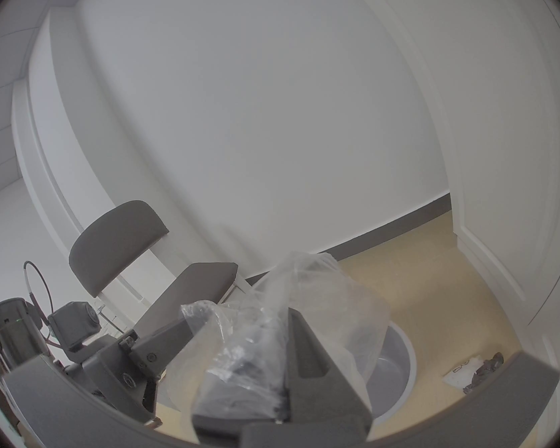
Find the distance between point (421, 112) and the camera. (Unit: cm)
44.8 centimeters
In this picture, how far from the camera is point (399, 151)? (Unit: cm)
53.9 centimeters
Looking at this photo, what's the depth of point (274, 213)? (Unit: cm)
76.0 centimeters
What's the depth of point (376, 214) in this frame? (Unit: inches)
26.9 inches
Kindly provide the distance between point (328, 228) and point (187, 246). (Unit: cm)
68.4 centimeters
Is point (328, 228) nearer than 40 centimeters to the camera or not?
Nope
